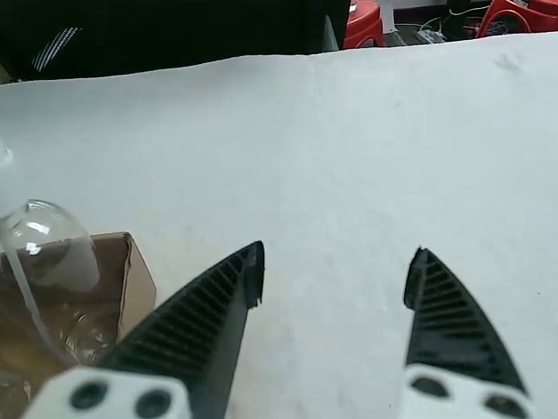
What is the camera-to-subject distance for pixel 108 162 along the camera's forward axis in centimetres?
33.6

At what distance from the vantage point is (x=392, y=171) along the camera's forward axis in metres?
0.314

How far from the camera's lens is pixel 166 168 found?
0.327 m

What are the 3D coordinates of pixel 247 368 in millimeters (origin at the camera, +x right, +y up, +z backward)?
(-16, -82, -208)

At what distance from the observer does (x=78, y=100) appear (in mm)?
409

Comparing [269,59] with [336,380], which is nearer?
[336,380]

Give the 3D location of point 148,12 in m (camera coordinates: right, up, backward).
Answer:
(-0.142, 0.214, -0.442)

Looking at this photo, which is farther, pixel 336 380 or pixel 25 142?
pixel 25 142

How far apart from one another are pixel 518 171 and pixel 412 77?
6.31 inches

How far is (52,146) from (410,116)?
318mm

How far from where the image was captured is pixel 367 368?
0.671 feet

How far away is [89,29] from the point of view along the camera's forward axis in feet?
1.487

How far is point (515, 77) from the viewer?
0.408 metres

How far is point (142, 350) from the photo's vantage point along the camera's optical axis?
0.087 metres

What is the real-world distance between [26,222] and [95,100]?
30.3 centimetres

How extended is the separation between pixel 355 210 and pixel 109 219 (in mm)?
175

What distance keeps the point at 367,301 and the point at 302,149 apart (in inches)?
6.01

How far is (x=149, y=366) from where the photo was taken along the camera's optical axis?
83mm

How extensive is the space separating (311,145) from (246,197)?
0.270 ft

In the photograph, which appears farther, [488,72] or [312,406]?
[488,72]

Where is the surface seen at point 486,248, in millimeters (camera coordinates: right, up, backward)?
(133, -25, -255)
